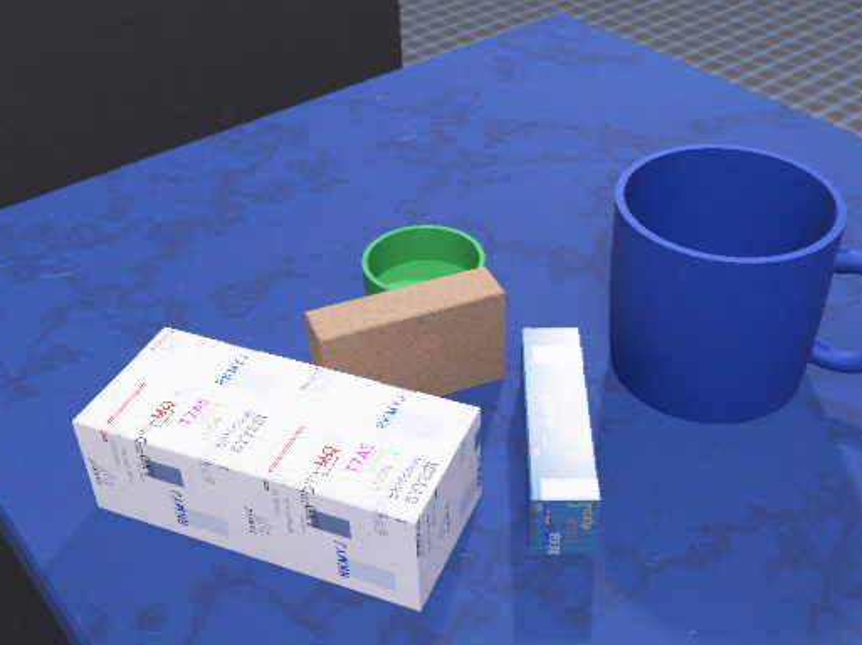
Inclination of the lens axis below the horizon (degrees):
38 degrees
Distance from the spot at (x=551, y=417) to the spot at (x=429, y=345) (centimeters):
6.8 cm
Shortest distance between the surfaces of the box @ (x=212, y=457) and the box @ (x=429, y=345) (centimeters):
1.3 cm
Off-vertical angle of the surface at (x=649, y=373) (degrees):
4 degrees
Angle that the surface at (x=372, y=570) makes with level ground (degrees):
90 degrees
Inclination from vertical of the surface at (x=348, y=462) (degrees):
90 degrees
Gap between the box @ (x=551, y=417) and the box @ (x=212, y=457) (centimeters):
1.8 cm
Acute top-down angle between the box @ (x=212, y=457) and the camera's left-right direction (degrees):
23 degrees
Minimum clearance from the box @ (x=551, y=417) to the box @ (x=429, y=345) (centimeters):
0.7 cm
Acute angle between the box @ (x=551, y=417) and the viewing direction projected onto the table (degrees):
3 degrees
